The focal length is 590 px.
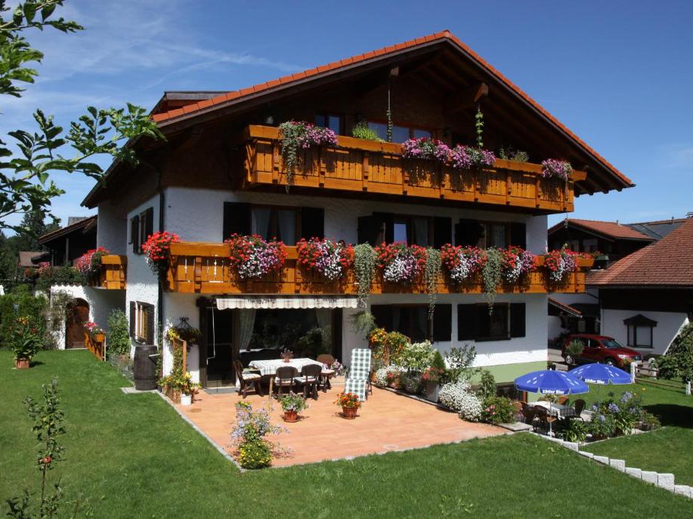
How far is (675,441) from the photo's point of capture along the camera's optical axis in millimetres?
14931

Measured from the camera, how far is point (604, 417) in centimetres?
1442

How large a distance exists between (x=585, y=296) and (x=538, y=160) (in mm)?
21285

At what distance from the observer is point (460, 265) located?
1771 centimetres

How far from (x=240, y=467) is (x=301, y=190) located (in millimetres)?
8440

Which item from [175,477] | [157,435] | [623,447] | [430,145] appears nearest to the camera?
[175,477]

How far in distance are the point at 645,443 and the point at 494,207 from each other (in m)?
8.78

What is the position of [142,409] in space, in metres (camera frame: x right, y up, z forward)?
(-4.67, -3.43, 13.44)

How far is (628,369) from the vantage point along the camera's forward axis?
29.1 m

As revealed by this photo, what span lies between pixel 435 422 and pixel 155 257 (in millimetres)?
7733

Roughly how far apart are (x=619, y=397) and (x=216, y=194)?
16.7 m

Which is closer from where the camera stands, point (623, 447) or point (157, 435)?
point (157, 435)

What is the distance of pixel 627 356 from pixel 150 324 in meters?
24.5

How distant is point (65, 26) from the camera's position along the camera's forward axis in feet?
8.14

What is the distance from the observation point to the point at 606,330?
36809 millimetres

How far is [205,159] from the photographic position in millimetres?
15781

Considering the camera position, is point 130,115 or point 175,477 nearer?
point 130,115

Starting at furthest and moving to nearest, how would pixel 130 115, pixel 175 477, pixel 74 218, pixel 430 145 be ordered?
pixel 74 218 → pixel 430 145 → pixel 175 477 → pixel 130 115

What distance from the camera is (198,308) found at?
15.6 meters

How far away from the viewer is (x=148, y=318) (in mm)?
17398

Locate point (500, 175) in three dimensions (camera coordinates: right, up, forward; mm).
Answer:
(4826, 2644, 18527)

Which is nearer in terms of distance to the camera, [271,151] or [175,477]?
[175,477]

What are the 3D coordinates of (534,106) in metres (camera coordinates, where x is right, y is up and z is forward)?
(6.19, 5.07, 19.53)
